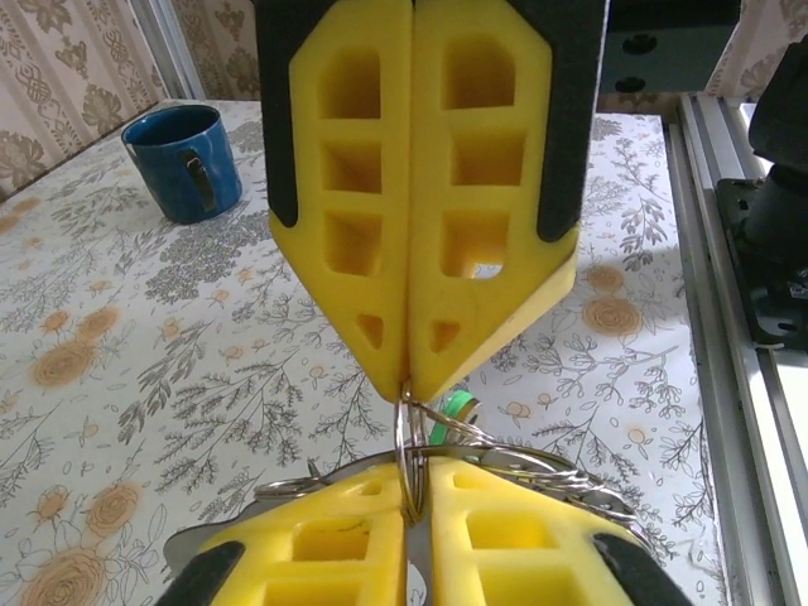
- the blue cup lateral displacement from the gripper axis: 20 cm to the left.
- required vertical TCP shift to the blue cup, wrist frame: 1 cm up.
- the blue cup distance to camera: 42 cm.
